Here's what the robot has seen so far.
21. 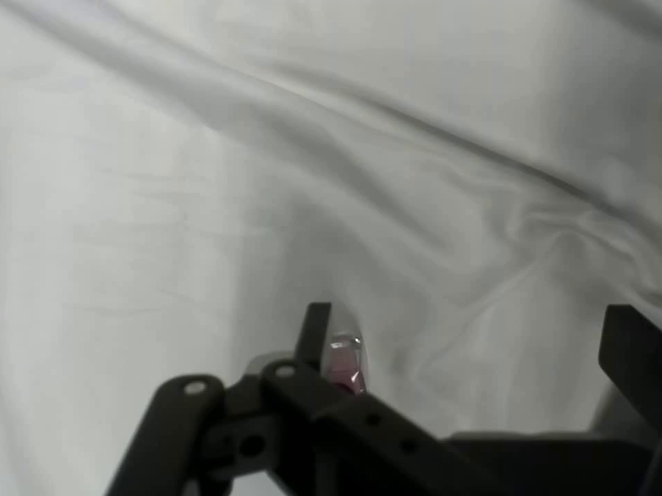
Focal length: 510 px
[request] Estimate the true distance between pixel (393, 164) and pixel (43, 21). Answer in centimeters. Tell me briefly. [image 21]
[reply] Close to 16.6 centimeters.
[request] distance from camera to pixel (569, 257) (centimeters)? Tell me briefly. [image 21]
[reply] Around 23.3 centimeters.
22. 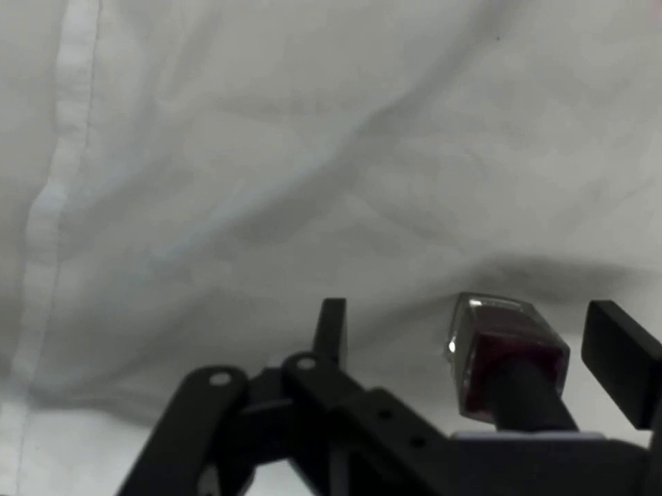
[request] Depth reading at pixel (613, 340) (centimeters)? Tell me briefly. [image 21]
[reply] Looks like 14.6 centimeters.
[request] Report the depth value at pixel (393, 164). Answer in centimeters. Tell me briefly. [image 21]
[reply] It's 23.6 centimeters away.
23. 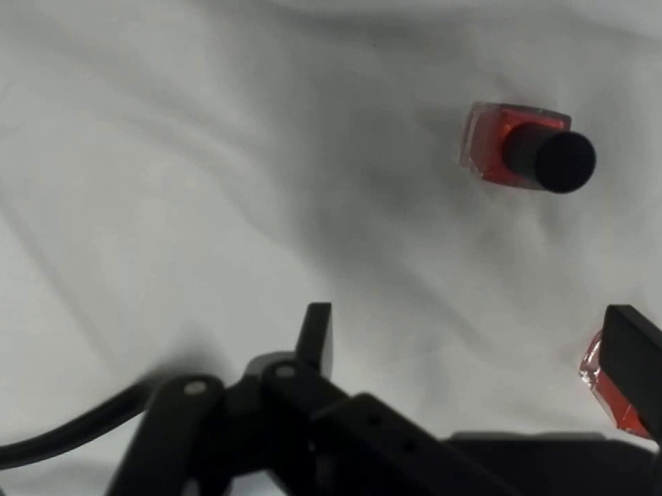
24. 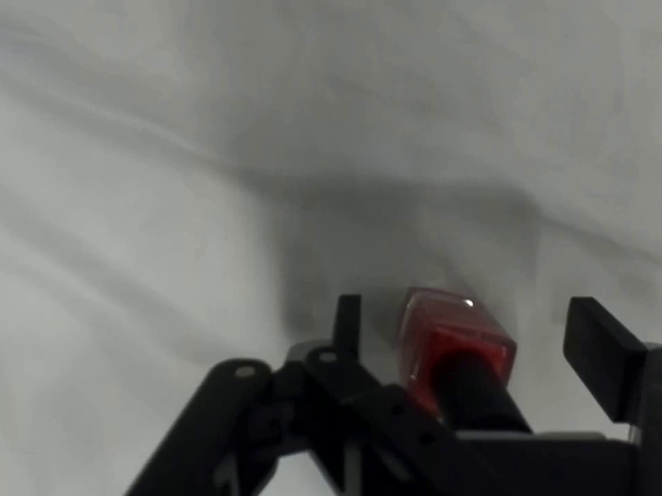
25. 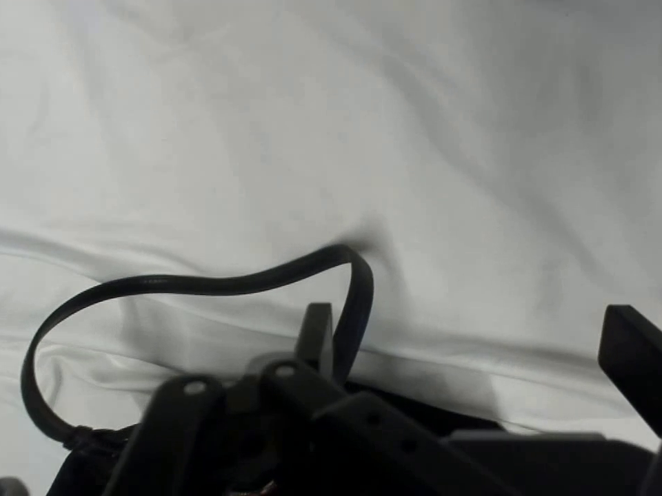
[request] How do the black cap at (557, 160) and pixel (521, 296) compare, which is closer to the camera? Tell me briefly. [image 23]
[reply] The black cap at (557, 160) is closer to the camera.
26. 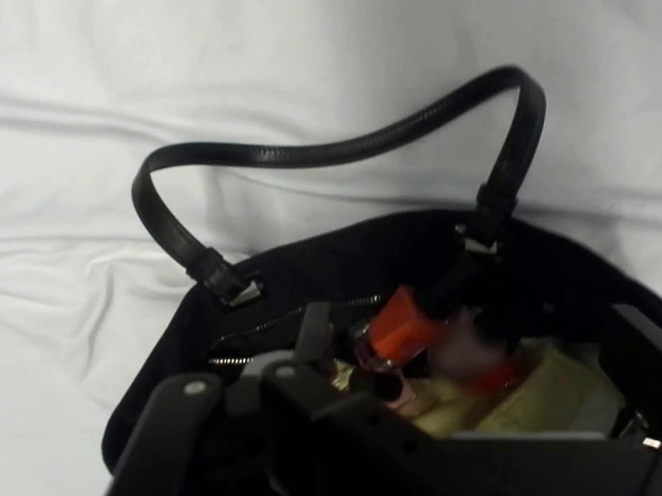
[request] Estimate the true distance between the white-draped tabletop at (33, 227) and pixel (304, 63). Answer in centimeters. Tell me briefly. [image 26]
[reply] About 23.1 centimeters apart.
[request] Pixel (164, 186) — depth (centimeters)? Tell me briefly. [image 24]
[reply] 17.6 centimeters, roughly.
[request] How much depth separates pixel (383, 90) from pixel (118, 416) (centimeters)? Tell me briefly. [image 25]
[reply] 17.0 centimeters.
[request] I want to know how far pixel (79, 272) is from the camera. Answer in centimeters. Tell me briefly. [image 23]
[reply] It's roughly 24.6 centimeters from the lens.
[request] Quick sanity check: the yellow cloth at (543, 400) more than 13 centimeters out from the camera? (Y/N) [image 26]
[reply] Y
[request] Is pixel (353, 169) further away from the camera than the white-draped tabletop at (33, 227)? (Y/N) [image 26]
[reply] N
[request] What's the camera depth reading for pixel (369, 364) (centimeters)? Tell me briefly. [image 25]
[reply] Close to 36.0 centimeters.
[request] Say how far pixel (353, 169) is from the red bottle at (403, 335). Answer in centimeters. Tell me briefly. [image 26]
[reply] Straight line: 12.9 centimeters.
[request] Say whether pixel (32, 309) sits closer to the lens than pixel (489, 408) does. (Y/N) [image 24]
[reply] N
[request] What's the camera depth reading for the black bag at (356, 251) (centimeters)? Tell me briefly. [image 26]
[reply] It's 25.1 centimeters away.
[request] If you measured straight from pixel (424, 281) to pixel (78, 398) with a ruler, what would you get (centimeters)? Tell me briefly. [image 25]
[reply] Around 32.8 centimeters, point to point.
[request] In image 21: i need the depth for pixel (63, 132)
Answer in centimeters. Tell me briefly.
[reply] Approximately 24.2 centimeters.
